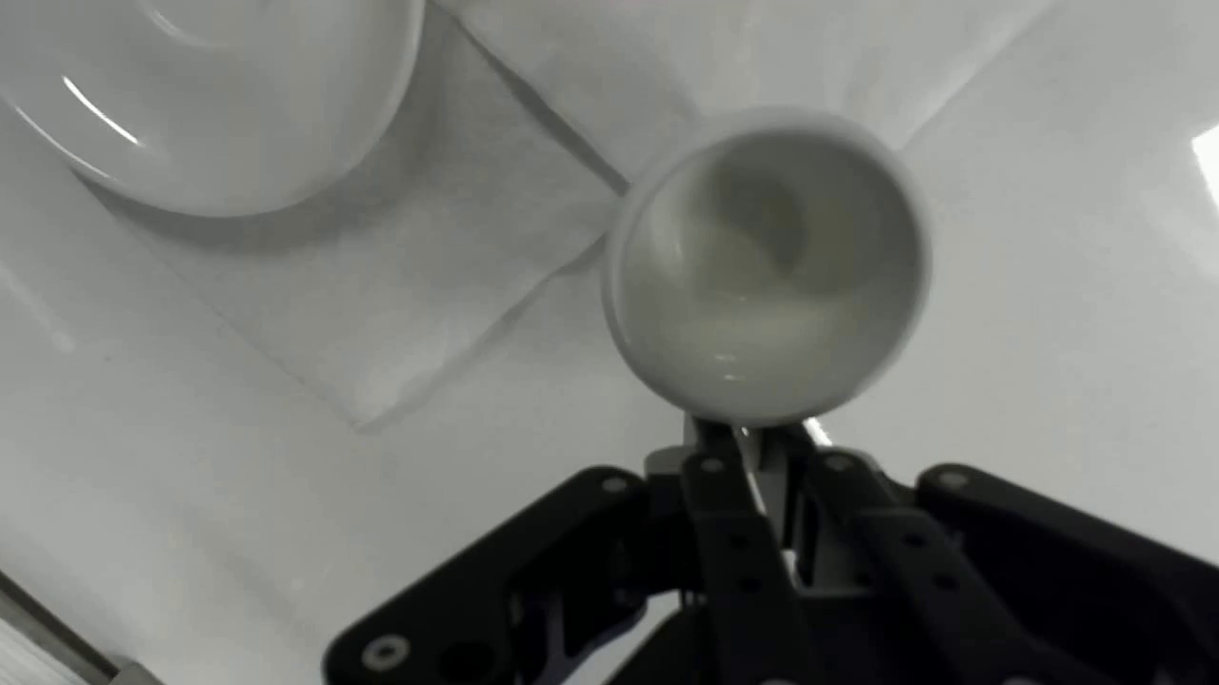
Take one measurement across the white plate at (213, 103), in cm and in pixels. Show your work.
Real span ≈ 10.4 cm
Opposite edges: (14, 107), (395, 107)
Span in the image = 395 - 14 = 381 px
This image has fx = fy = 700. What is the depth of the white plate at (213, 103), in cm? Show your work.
Distance from the camera = focal length * real span / span in the image = 700 * 10.4 / 381 = 19.1 cm
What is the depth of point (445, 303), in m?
0.212
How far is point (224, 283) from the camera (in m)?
0.215
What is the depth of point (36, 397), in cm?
23.7
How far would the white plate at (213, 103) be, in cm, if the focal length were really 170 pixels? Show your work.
Distance from the camera = focal length * real span / span in the image = 170 * 10.4 / 381 = 4.6 cm
